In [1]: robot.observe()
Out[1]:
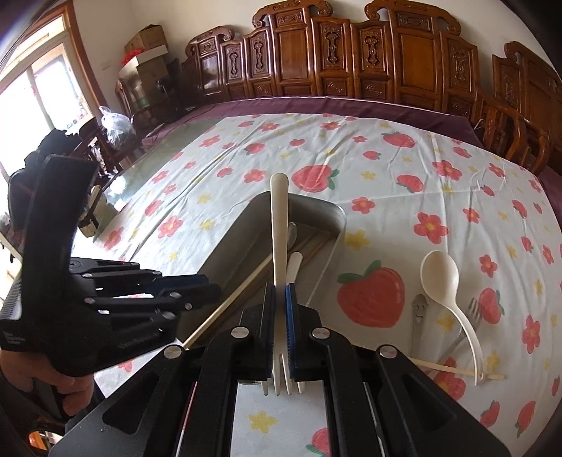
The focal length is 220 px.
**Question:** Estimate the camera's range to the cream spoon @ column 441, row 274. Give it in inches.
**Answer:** 7.7 inches

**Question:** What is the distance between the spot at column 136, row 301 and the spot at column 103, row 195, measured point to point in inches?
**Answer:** 25.1 inches

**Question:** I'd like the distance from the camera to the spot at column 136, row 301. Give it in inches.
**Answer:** 4.2 inches

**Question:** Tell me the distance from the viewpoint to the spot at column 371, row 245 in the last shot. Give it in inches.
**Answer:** 10.2 inches

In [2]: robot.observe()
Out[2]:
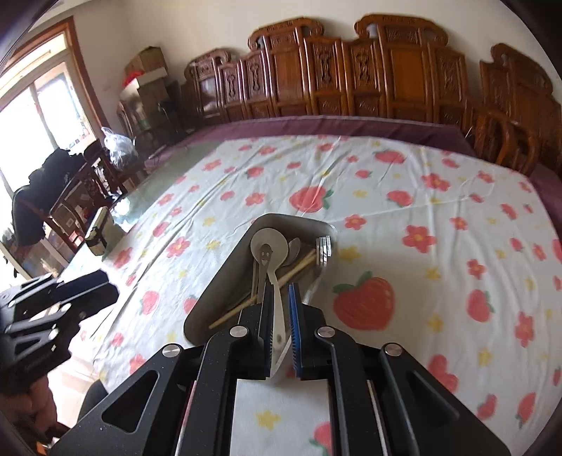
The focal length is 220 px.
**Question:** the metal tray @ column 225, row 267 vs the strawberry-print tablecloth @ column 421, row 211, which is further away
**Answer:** the strawberry-print tablecloth

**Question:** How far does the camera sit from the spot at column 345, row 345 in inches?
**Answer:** 2.7 inches

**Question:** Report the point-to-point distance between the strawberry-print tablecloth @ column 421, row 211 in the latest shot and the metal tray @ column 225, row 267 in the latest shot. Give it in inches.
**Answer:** 13.1 inches

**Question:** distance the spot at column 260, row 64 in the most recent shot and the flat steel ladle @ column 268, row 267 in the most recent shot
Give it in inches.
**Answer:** 55.5 inches

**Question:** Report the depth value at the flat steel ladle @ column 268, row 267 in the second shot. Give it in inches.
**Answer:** 11.6 inches

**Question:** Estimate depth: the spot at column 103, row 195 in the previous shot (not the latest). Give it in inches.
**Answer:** 19.8 inches

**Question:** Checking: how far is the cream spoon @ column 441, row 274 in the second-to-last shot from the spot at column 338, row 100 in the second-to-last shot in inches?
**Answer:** 40.9 inches

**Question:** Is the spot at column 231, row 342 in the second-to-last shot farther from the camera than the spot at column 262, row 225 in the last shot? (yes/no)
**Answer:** no

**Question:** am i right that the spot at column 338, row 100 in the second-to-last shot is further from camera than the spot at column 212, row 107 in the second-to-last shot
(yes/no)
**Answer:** no

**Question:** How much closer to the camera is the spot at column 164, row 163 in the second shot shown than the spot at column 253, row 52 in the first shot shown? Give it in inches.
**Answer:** 7.5 inches

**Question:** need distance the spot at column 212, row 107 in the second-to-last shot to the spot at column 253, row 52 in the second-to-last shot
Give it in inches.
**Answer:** 19.6 inches

